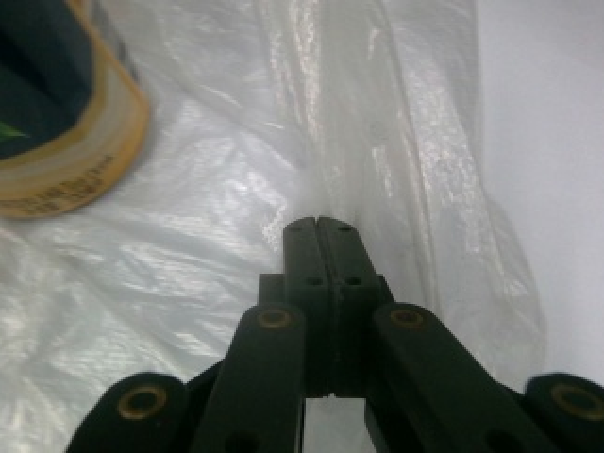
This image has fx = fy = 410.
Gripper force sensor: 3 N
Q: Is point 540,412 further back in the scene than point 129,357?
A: No.
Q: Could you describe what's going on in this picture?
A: A black two-fingered gripper reaches over a crinkled, see-through plastic sheet or bag lying on a white surface. Part of a rounded container with a dark and yellowish label shows in the upper left corner.
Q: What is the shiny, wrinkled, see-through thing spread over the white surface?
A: A clear plastic bag or sheet
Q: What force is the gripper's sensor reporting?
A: 3 N
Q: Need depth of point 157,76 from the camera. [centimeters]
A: In camera coordinates, point 157,76 has a depth of 12.8 centimetres.
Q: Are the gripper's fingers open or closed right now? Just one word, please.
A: Closed
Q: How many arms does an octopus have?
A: An octopus has eight arms.
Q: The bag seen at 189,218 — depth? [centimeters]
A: The distance between the camera and the bag seen at 189,218 comes out to 9.8 centimetres.
